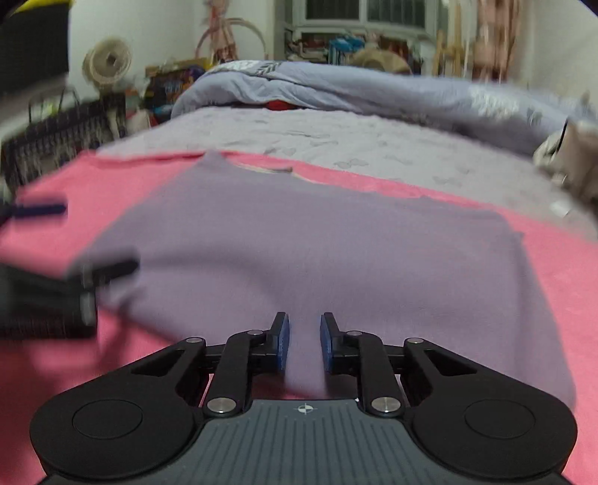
pixel x=313, y=36 depth: 220 cm.
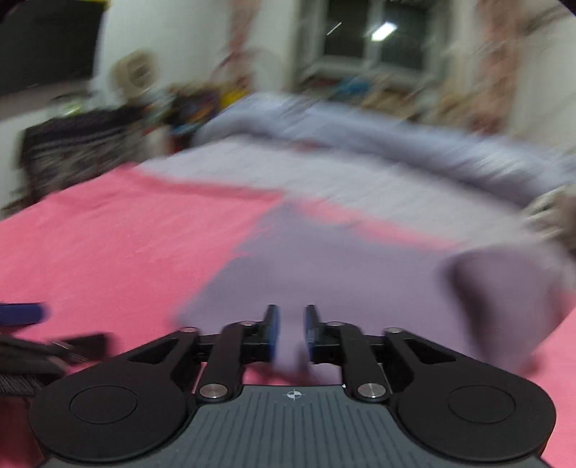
pixel x=318, y=75 depth: 253 cm.
